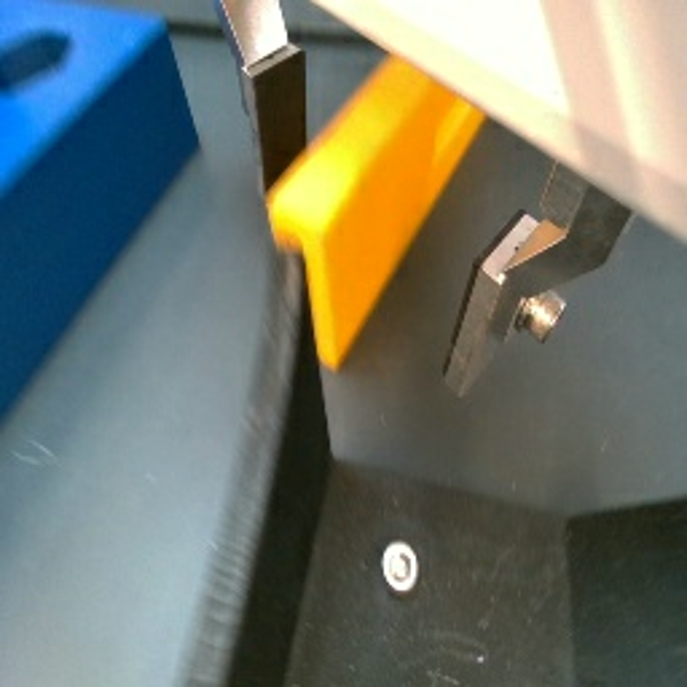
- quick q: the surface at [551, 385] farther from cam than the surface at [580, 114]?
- Yes.
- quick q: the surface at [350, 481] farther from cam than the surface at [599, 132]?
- Yes.
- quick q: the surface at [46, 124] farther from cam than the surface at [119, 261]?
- No.
